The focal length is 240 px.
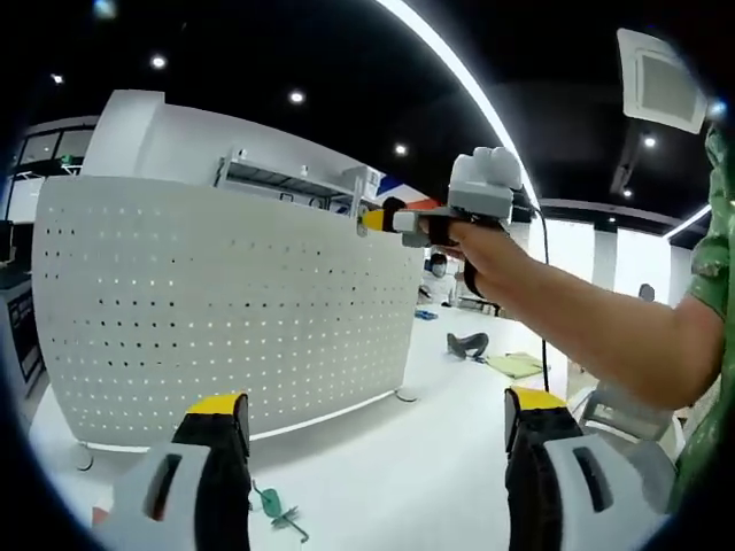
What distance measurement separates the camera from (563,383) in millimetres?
574

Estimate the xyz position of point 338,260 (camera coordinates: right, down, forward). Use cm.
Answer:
(-5.5, -3.4, 37.9)

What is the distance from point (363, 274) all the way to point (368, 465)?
32.1 centimetres

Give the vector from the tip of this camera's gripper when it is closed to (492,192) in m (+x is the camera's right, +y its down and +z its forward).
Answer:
(0.115, -0.135, 0.076)

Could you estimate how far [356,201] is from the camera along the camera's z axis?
8.665ft

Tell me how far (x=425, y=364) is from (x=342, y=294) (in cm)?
48.9

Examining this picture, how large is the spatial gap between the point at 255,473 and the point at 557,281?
0.43 meters

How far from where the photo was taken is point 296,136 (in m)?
2.64

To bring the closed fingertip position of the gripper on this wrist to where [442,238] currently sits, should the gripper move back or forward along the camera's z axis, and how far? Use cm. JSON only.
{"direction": "forward", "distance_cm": 11.6}

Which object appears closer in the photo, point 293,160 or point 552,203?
point 293,160

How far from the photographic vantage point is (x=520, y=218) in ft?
16.15

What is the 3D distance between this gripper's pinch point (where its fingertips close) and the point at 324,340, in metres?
0.27

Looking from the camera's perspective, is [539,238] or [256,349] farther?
[539,238]

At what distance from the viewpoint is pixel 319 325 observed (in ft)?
1.22

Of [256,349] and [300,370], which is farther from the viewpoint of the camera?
[300,370]

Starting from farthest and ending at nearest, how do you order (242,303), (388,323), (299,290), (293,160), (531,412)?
(293,160)
(388,323)
(299,290)
(242,303)
(531,412)

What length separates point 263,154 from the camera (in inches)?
93.41

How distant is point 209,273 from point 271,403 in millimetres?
219

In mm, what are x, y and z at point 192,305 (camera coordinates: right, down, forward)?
(-217, 29, 232)

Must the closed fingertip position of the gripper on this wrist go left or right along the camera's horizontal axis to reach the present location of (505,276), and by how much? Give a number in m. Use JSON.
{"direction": "right", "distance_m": 0.122}

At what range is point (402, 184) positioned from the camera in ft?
13.95

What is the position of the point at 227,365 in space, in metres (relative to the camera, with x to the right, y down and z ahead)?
(-0.195, 0.113, 0.270)

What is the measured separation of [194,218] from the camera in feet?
0.72

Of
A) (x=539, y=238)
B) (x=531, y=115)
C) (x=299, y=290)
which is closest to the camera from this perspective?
(x=299, y=290)

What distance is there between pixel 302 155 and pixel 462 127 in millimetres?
2121

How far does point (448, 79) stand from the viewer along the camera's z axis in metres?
1.71

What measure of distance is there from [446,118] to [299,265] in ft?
10.08
